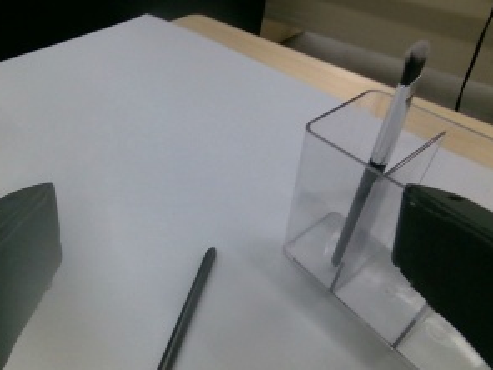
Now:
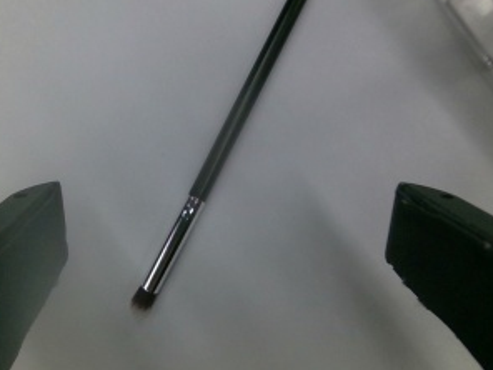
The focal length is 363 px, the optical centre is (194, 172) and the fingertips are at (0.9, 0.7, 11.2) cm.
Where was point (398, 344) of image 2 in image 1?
out of view
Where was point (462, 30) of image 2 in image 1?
[307, 274]
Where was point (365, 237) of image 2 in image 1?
out of view
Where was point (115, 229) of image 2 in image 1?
out of view
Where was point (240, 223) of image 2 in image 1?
out of view
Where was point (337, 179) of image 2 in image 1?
out of view
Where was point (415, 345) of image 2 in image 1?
out of view
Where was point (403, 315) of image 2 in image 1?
out of view
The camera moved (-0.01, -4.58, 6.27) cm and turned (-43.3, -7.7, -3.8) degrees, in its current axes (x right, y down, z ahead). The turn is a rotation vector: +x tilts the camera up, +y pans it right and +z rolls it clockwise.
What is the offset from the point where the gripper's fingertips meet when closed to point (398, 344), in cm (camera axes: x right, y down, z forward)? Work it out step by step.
In image 1: out of view, so can't triangulate
Depth by eye ≈ 13.4 cm
Right of the camera = (x - centre x) · depth / focal length = (398 - 194) · 13.4 / 363 = 7.5 cm
Down from the camera = (y - centre y) · depth / focal length = (344 - 172) · 13.4 / 363 = 6.3 cm
Offset = (right, down, depth) - fingertips = (7.5, 6.3, 13.4) - (0.9, 0.7, 11.2) = (6.6, 5.6, 2.2) cm
Would closing now pinch that exact spot? no
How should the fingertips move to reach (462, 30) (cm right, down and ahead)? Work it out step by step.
In image 1: (307, 274)
Lens distortion: small
Corrected for the turn = (307, 274) rotated by (43.3, 7.7, 3.8) degrees = (379, -9)
Shift in x = 379 - 462 = -83 px
Pixels from centre = 379 - 194 = 185 px
Depth = (focal length · move right - pixels from centre · move ahead) / shift = (363 · (-0.01) - 185 · 6.27) / (-83) = (-3.63 - 1159.95) / (-83) = -1163.58 / (-83) = 14.0 cm
Right of the camera = (x - centre x) · depth / focal length = (462 - 194) · 14.0 / 363 = 10.3 cm
Down from the camera = (y - centre y) · depth / focal length = (30 - 172) · 14.0 / 363 = -5.5 cm
Offset = (right, down, depth) - fingertips = (10.3, -5.5, 14.0) - (0.9, 0.7, 11.2) = (9.4, -6.2, 2.8) cm
Would closing now pinch that exact spot? no
